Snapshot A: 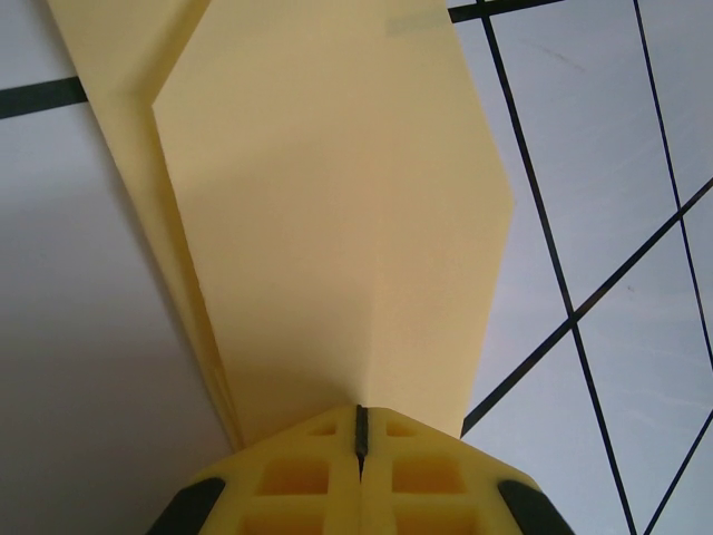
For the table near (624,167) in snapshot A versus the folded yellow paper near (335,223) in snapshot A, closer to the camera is the folded yellow paper.
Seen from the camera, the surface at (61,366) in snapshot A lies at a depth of 7 cm.
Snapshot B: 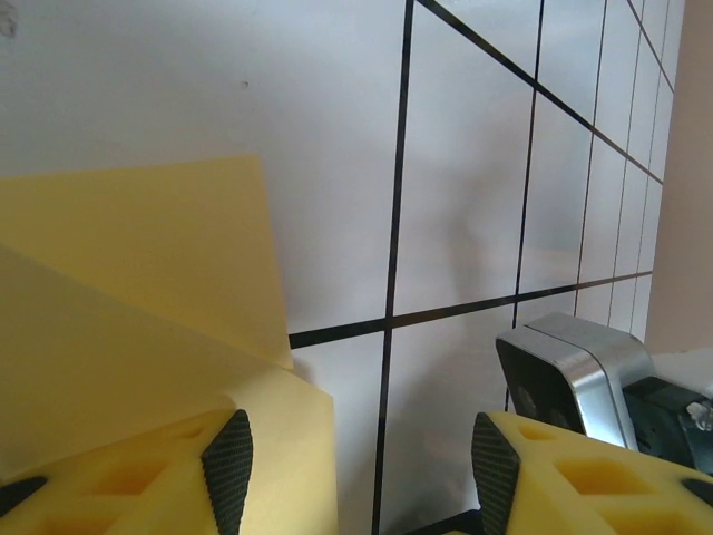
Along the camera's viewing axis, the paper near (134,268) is 8 cm out.
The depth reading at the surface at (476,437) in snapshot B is 10 cm.
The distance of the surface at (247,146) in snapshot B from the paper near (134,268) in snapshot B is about 3 cm.
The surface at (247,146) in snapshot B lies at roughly 9 cm from the camera.
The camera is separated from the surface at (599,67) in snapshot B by 27 cm.
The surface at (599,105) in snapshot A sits 16 cm from the camera.
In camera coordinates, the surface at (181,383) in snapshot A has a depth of 8 cm.
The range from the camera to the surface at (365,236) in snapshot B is 13 cm.
